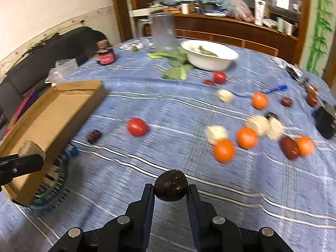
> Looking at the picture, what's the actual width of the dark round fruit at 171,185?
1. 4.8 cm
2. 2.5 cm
2
